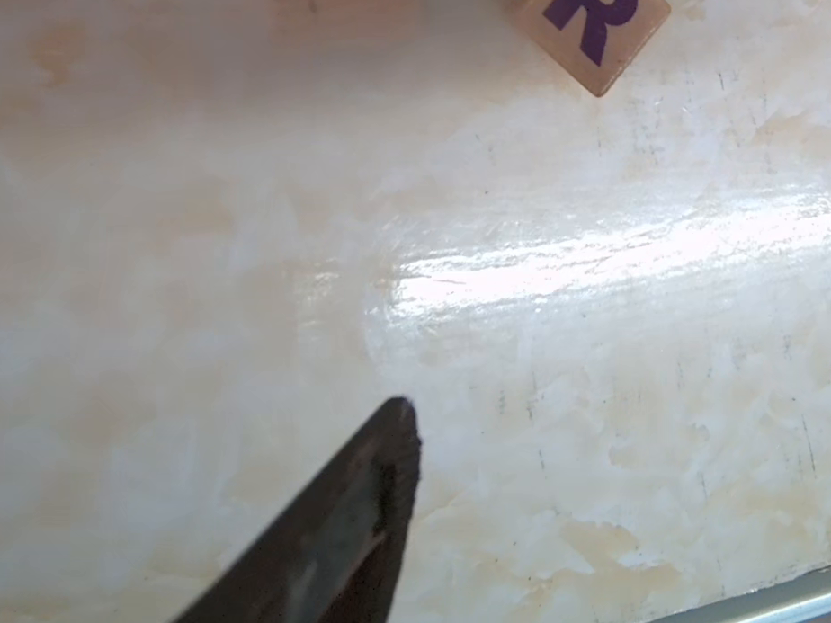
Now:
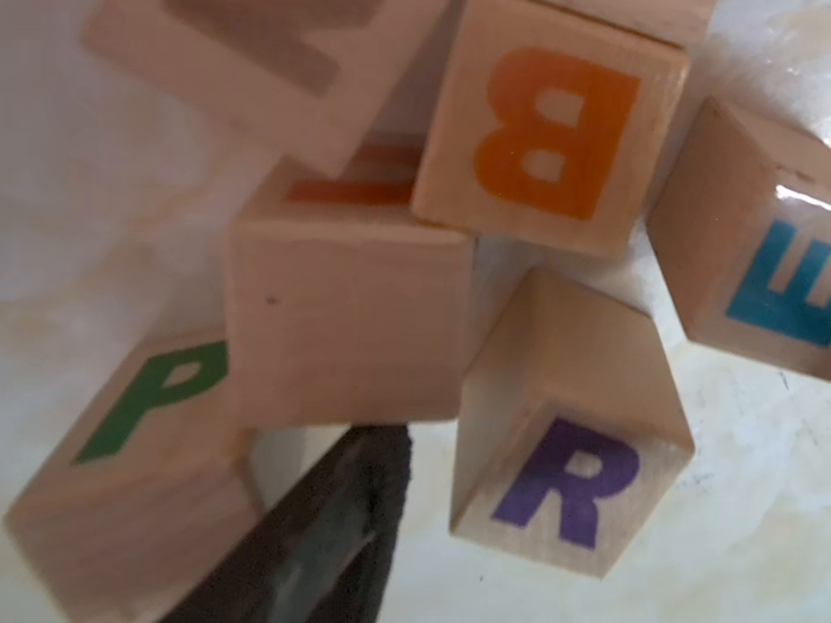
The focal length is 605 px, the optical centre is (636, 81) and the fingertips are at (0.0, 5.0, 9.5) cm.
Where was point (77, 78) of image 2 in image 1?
out of view
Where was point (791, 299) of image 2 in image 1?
out of view
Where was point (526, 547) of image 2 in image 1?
[557, 49]
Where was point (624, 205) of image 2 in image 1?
out of view
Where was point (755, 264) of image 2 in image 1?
out of view
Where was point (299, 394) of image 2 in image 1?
out of view
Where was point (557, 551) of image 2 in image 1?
[576, 59]
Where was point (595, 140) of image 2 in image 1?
out of view
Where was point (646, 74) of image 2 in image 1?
out of view
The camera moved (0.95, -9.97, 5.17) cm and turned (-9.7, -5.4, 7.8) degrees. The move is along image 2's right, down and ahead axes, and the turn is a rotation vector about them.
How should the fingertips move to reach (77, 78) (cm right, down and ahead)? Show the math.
Match in image 1: out of view, so can't triangulate
Estimated depth: about 9.0 cm
Right of the camera = (x - centre x) * depth / focal length = (77 - 636) * 9.0 / 605 = -8.3 cm
Down from the camera = (y - centre y) * depth / focal length = (78 - 81) * 9.0 / 605 = 0.0 cm
From the fingertips = (right, down, depth) - fingertips = (-8.3, 0.0, 9.0) - (0.0, 5.0, 9.5) = (-8.3, -5.0, -0.5) cm
Between the fingers? no
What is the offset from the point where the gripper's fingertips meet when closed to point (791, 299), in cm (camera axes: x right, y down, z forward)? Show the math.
Match in image 1: out of view, so can't triangulate
Estimated depth: about 9.1 cm
Right of the camera: about 2.4 cm
Down from the camera: about 3.1 cm
From the fingertips = (right, down, depth) - fingertips = (2.4, 3.1, 9.1) - (0.0, 5.0, 9.5) = (2.4, -1.9, -0.4) cm
Between the fingers? no
